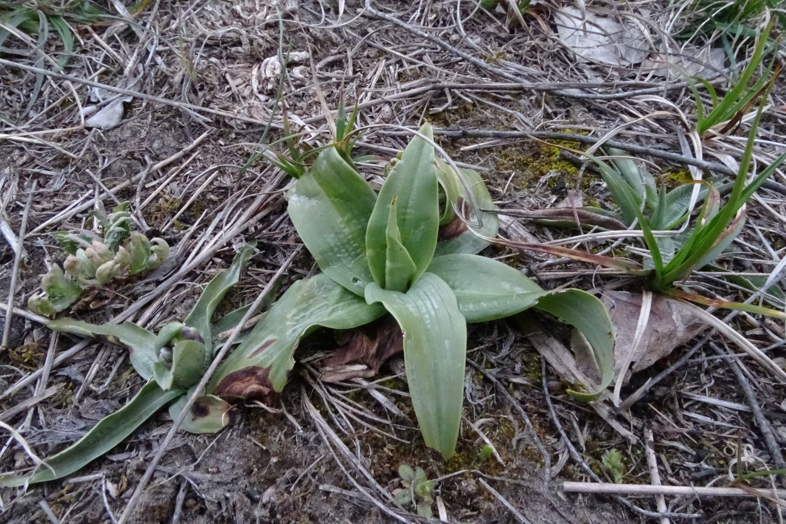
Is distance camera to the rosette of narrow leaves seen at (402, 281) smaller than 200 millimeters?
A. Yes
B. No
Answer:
B
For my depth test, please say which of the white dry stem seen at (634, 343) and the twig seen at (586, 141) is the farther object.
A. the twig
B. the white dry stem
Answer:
A
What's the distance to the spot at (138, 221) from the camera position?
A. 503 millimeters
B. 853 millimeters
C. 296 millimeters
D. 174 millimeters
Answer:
C
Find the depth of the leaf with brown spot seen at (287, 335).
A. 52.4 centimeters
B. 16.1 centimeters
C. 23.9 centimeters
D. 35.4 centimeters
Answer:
C
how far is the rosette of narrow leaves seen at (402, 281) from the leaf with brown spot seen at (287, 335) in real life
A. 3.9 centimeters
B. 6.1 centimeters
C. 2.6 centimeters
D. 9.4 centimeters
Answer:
B
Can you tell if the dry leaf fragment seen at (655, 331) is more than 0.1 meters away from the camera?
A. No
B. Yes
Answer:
B
